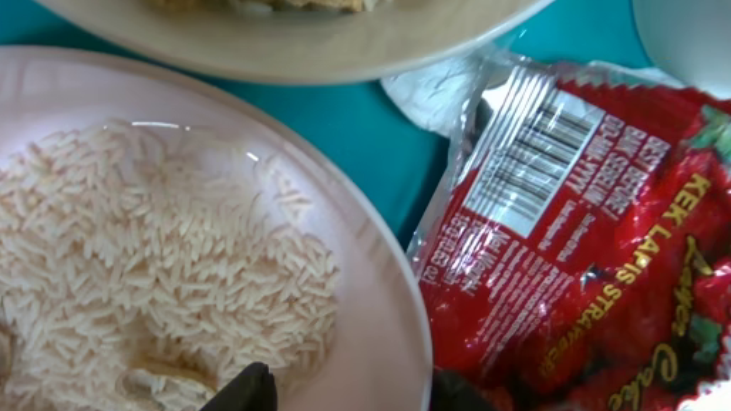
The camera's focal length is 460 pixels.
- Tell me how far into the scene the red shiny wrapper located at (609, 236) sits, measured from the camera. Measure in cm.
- 9.8 cm.
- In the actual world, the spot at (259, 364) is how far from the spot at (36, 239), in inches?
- 2.4 in.
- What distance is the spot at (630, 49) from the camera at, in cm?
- 11.8 cm.
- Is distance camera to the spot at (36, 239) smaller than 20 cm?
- Yep.
